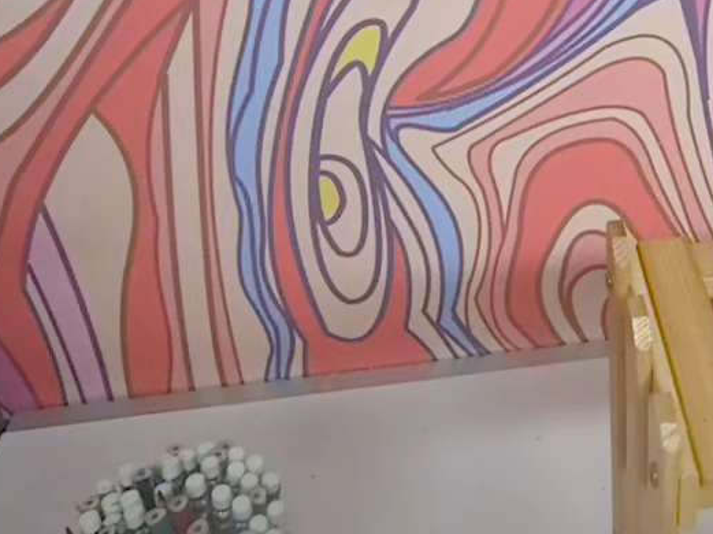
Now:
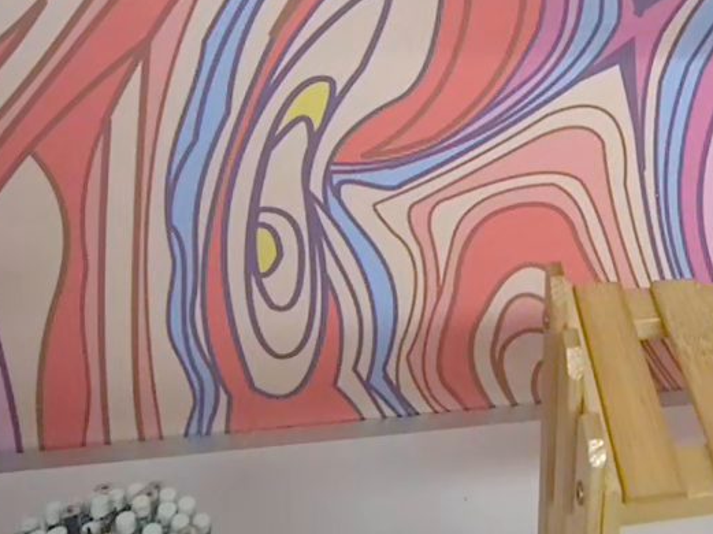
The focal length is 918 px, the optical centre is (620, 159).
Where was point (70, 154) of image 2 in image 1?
[131, 110]
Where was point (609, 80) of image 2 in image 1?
[668, 7]
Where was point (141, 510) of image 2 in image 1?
[210, 471]
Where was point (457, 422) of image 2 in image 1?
[529, 360]
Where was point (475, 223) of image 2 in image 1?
[536, 162]
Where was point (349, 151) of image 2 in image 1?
[404, 94]
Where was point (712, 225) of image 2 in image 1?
out of view
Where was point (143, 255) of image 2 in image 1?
[209, 207]
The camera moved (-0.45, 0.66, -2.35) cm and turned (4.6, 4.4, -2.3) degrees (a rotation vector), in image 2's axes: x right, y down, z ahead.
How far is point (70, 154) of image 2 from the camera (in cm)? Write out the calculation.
Match in image 1: (131, 110)
Lens distortion: small
Corrected for the turn = (131, 110) rotated by (-4.6, -4.4, 2.3) degrees = (39, 161)
Parallax in x = 39 - 70 = -31 px
Pixels from centre = 39 - 620 = -581 px
Depth = (focal length * move right - pixels from centre * move ahead) / parallax = (918 * (-0.45) - (-581) * (-2.35)) / (-31) = (-413.1 - 1365.35) / (-31) = -1778.45 / (-31) = 57.4 cm
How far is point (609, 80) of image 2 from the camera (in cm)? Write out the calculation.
Match in image 1: (668, 7)
Lens distortion: small, but non-square pixels can throw off triangulation
Estimated depth: about 63.7 cm
